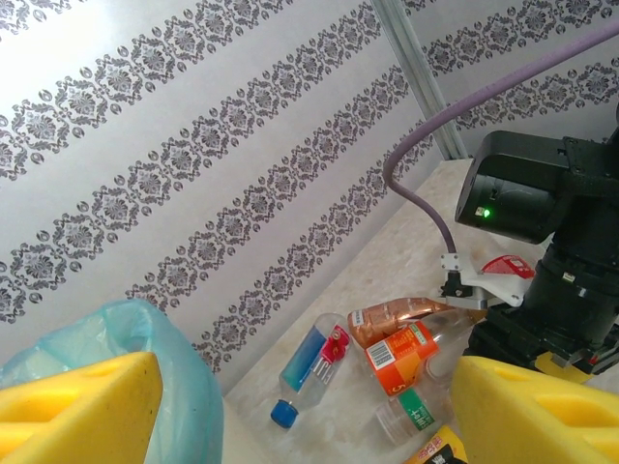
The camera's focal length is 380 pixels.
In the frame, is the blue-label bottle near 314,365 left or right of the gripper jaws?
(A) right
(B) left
A
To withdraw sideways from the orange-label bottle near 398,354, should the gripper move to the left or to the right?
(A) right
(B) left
B
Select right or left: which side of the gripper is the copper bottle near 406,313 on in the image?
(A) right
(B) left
A
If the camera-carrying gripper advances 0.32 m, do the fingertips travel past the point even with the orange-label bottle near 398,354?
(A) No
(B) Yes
B
